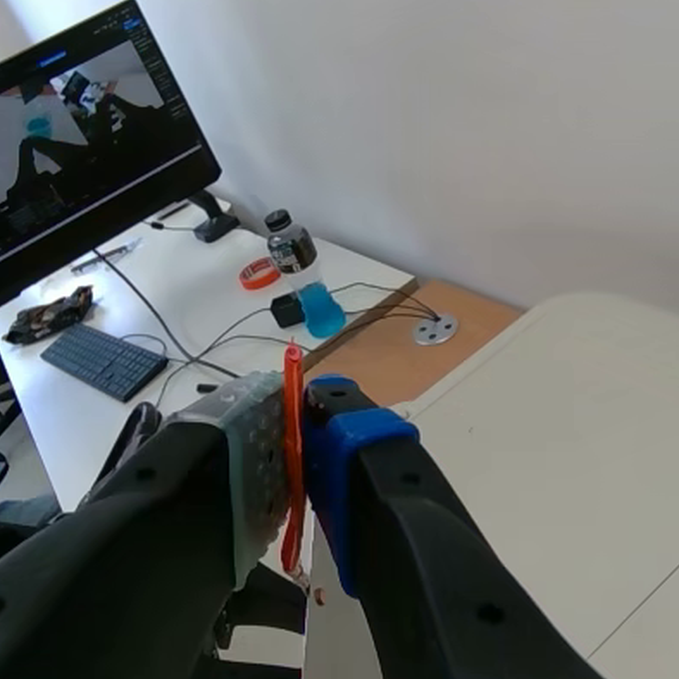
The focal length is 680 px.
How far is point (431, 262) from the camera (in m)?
1.18
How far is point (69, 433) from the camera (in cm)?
121.3
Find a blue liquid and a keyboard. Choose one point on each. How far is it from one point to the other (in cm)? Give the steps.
Blue liquid: pixel (324, 317), depth: about 115.4 cm
Keyboard: pixel (102, 361), depth: about 135.7 cm
Offset in the image plane: about 46.5 cm
Depth offset = 135.7 - 115.4 = 20.3 cm
Total distance = sqrt(offset in the image plane^2 + depth offset^2) = sqrt(46.5^2 + 20.3^2) = 50.7 cm
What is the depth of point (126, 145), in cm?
134.6
